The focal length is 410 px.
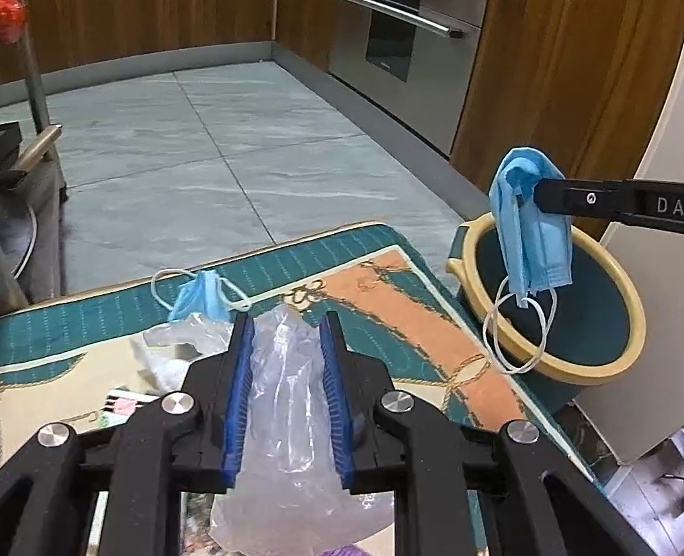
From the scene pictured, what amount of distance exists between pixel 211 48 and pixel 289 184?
0.921 metres

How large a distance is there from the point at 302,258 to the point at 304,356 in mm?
318

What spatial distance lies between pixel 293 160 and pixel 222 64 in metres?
0.819

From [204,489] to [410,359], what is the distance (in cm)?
31.3

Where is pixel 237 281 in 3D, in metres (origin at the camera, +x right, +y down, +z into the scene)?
(-0.103, 0.004, 0.394)

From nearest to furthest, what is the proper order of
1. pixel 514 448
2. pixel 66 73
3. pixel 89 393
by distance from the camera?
pixel 514 448
pixel 89 393
pixel 66 73

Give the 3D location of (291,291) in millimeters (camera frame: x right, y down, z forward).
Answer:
(-49, 13, 398)

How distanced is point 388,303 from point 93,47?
147.9 cm

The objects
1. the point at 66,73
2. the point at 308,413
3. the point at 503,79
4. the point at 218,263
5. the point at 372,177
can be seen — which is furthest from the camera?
the point at 66,73

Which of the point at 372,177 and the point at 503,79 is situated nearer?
the point at 503,79

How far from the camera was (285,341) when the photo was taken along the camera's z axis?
4.63 inches

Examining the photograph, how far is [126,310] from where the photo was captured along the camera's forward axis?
34.4 cm

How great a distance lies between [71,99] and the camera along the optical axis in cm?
114.0

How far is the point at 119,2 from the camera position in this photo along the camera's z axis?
1.063 meters

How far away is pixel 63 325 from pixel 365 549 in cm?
31.8

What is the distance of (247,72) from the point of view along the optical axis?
1.440 metres

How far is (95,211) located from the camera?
763 millimetres

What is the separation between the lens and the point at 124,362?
31.0cm

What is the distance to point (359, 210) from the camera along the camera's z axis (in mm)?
900

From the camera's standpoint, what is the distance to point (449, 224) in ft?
3.005

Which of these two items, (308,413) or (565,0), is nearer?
(308,413)

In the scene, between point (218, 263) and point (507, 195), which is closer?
point (507, 195)

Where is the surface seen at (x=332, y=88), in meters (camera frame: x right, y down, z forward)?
(-0.021, -0.625, 1.252)
